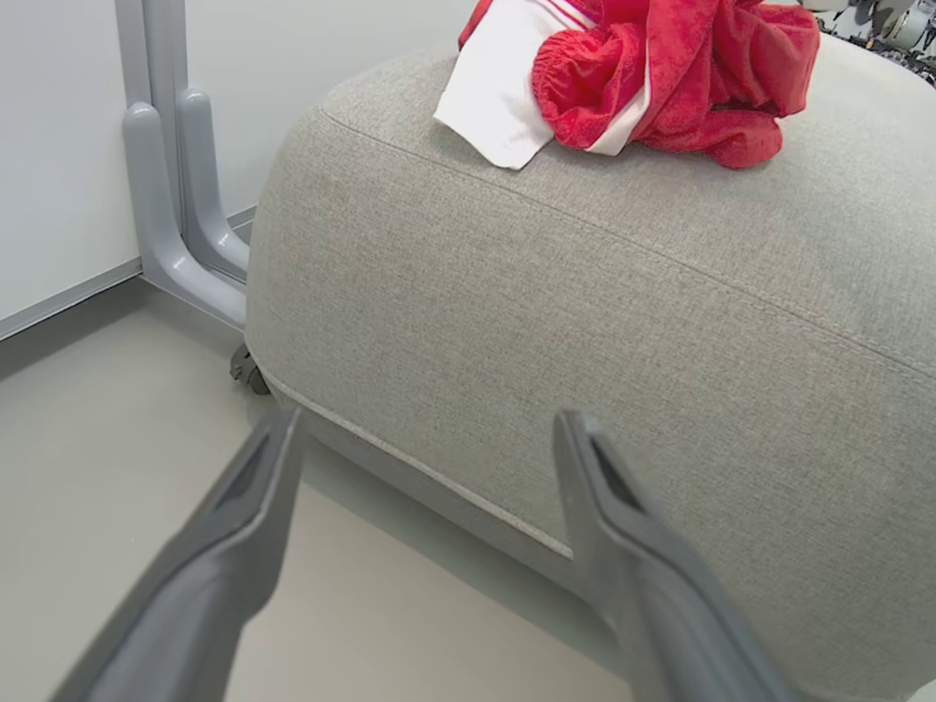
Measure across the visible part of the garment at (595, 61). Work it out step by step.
Actual size ≈ 20.1 cm
Endpoints: (457, 61), (814, 61)
Size in the image = 814 − 457 = 357 px
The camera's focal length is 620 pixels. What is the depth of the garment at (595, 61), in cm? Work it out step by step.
Depth = focal length × actual size ÷ size in the image = 620 × 20.1 ÷ 357 = 34.9 cm
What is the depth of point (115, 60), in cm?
54.6
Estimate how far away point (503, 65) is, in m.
0.370
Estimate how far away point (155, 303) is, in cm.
73.4
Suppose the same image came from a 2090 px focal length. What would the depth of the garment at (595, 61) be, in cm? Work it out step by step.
Depth = focal length × actual size ÷ size in the image = 2090 × 20.1 ÷ 357 = 117.7 cm
